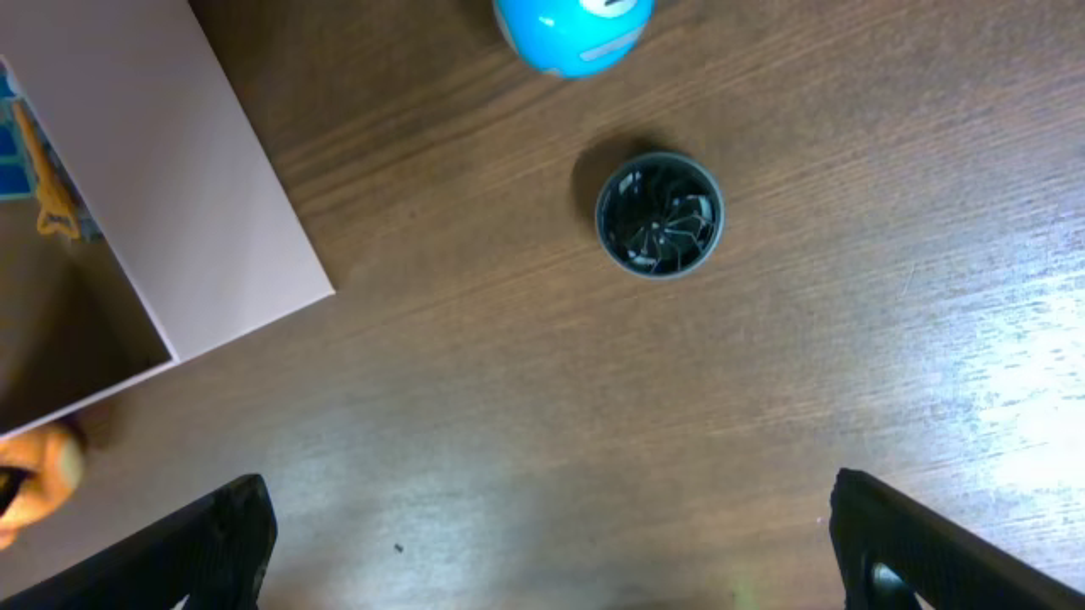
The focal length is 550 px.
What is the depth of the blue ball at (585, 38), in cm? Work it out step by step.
Physical size ≈ 4.9 cm
Endpoints: (506, 38), (636, 38)
Apparent size = 636 - 506 = 130 px
Distance = focal length × physical size / apparent size = 550 × 4.9 / 130 = 20.7 cm
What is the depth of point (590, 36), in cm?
19.2
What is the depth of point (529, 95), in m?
0.253
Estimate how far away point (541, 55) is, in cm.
20.5
